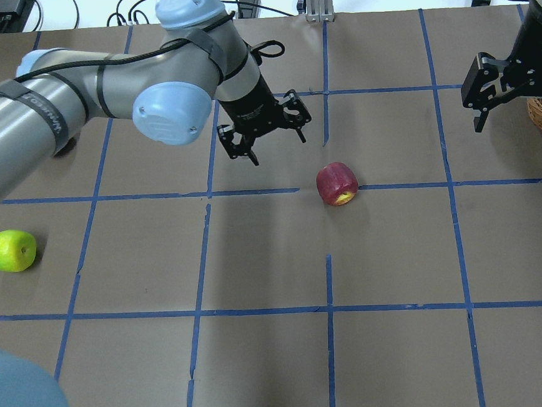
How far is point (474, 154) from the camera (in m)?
0.900
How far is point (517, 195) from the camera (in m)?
0.859
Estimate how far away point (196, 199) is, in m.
0.896
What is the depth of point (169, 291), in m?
0.817
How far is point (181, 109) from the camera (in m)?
0.461
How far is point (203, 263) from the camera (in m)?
0.834
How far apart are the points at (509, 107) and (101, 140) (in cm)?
89.2
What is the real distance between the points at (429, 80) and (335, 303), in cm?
54.1
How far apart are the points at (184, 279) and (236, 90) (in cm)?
40.4
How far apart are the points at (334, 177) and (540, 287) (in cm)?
42.0
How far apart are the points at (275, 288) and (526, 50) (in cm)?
56.5
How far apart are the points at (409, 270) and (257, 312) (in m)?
0.288
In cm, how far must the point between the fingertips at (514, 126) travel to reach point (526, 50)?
13.6
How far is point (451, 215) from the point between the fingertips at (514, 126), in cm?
32.2
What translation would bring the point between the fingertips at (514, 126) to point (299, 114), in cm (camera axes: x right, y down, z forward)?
-27.7, -4.7, 16.8
